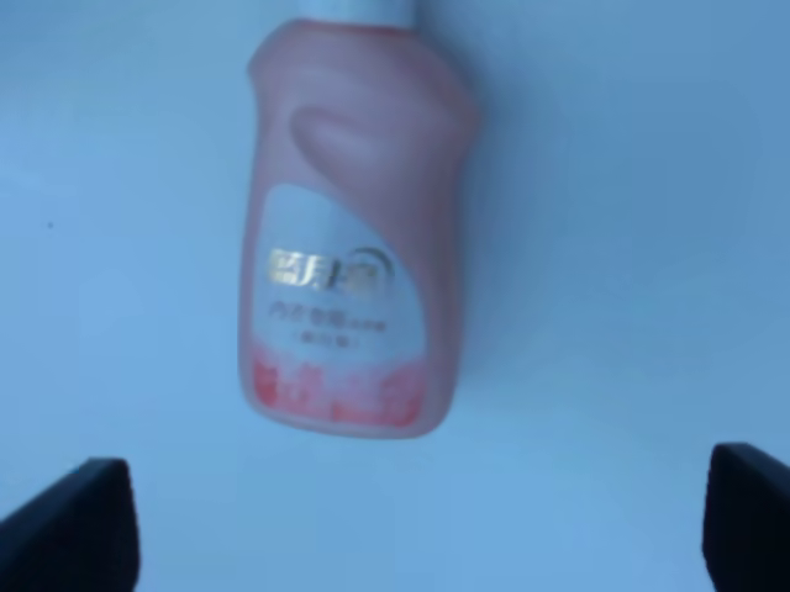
Tell me which way, left or right, the TCP should go for the pink white-capped bottle seen at (349, 320).
Answer: Left.
From where this photo was taken, how far away is the pink white-capped bottle seen at (349, 320)? Roughly is fine.
Answer: Approximately 17 cm.
